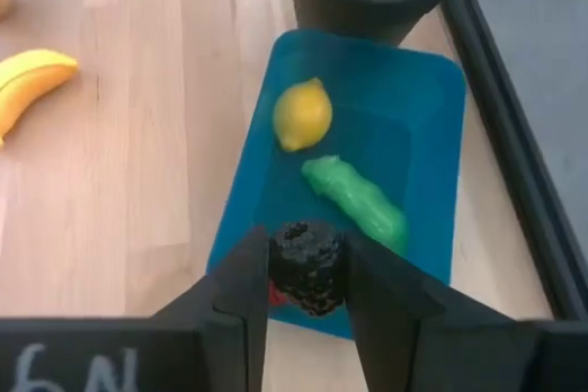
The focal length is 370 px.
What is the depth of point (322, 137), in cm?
29.5
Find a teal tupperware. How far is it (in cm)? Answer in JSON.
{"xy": [416, 121], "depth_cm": 29.0}
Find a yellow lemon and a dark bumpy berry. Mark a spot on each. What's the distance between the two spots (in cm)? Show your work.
Yellow lemon: pixel (304, 114), depth ~ 25.8 cm
Dark bumpy berry: pixel (310, 264), depth ~ 9.4 cm
Difference in the image plane ~ 7.3 cm
Depth difference = 25.8 - 9.4 = 16.4 cm
Total distance = sqrt(difference in the image plane**2 + depth difference**2) = sqrt(7.3**2 + 16.4**2) = 18.0 cm
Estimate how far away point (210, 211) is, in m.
0.281
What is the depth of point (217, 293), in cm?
6.4
